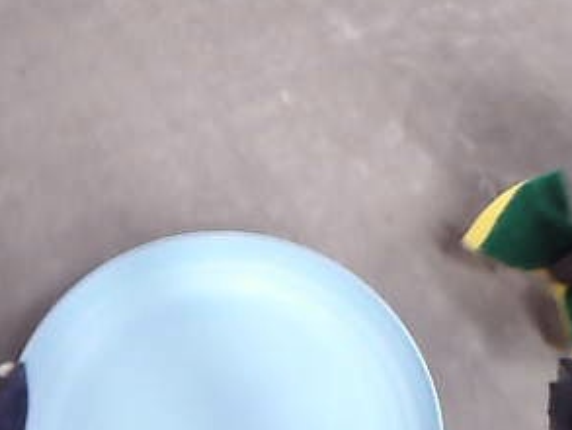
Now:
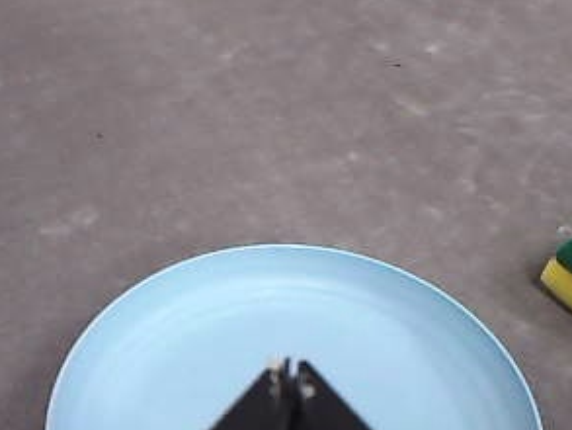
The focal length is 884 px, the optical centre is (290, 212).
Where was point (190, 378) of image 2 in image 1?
[129, 377]
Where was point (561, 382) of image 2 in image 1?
[465, 357]
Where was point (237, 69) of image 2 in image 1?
out of view
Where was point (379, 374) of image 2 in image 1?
[303, 364]
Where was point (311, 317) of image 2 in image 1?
[241, 304]
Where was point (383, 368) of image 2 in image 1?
[307, 358]
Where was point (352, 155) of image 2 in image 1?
[284, 93]
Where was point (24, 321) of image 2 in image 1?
out of view
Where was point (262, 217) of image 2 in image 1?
[194, 178]
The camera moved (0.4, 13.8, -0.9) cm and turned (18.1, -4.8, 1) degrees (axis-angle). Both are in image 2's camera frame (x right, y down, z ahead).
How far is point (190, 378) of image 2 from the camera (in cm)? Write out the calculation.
Same point in image 1: (129, 377)
Lens distortion: small
Without the rotation = (129, 377) rotated by (-18.1, 4.8, -1) degrees = (196, 694)
Parallax in y = 694 - 378 = 316 px
Pixels from centre = 694 - 212 = 482 px
Depth = (focal length × move down - pixels from centre × move ahead) / parallax = (884 × 13.8 - 482 × (-0.9)) / 316 = (12199.2 - (-433.8)) / 316 = 12633 / 316 = 40.0 cm
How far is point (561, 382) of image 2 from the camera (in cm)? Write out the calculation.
Same point in image 1: (465, 357)
Lens distortion: small
Without the rotation = (465, 357) rotated by (-18.1, 4.8, -1) degrees = (574, 673)
Parallax in y = 673 - 382 = 291 px
Pixels from centre = 673 - 212 = 461 px
Depth = (focal length × move down - pixels from centre × move ahead) / parallax = (884 × 13.8 - 461 × (-0.9)) / 291 = (12199.2 - (-414.9)) / 291 = 12614.1 / 291 = 43.3 cm
